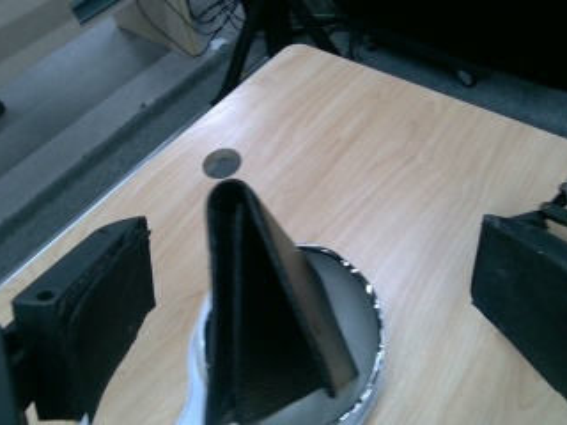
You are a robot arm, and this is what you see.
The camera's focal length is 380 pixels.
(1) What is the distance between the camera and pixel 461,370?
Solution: Approx. 31.9 centimetres.
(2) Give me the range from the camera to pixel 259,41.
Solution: Approx. 169.1 centimetres.
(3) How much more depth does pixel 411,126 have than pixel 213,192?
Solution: Approx. 31.4 centimetres.
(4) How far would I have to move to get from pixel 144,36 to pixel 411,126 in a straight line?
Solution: Approx. 169.2 centimetres.
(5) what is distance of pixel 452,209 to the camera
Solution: Approx. 40.5 centimetres.
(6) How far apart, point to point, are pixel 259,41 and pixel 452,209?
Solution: Approx. 151.8 centimetres.
